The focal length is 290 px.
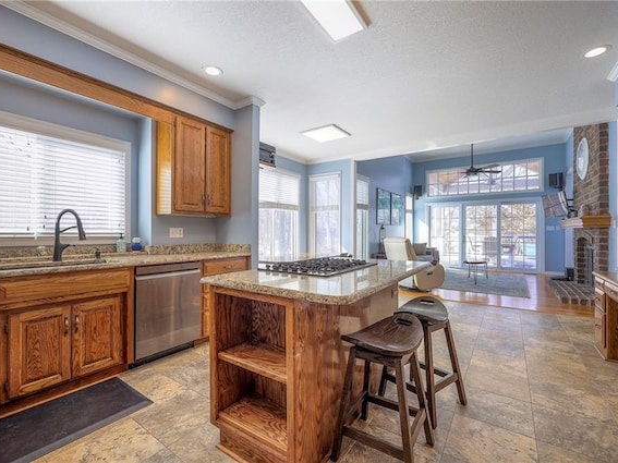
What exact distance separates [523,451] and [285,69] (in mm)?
3176

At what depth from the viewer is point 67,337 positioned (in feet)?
6.67

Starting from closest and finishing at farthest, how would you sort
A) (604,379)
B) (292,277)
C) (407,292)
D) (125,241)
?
(292,277), (604,379), (125,241), (407,292)

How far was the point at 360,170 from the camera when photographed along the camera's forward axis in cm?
659

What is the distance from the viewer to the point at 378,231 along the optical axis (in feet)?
24.0

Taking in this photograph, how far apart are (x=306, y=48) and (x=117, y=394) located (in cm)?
298

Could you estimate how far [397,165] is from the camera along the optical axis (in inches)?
325

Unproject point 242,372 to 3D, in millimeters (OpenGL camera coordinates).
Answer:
(-391, -821, -1710)

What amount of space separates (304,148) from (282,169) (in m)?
0.58

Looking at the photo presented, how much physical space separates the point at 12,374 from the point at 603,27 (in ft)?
15.3

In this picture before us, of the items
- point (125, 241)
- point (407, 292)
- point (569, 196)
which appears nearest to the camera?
point (125, 241)

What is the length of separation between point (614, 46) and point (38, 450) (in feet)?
15.6

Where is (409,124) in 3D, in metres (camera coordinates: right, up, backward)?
(1.39, 1.49, -4.12)

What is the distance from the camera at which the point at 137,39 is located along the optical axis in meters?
2.27

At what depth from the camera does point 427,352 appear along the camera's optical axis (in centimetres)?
174

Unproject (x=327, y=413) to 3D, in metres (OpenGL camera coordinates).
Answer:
(0.09, -0.93, -1.50)

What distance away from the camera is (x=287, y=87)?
304 centimetres

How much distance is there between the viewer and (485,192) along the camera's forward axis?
8.28 m

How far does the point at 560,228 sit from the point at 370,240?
482 centimetres

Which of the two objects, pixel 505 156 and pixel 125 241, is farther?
pixel 505 156

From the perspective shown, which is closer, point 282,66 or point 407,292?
point 282,66

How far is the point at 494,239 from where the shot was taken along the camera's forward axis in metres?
8.25

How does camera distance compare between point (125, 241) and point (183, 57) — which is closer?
point (183, 57)
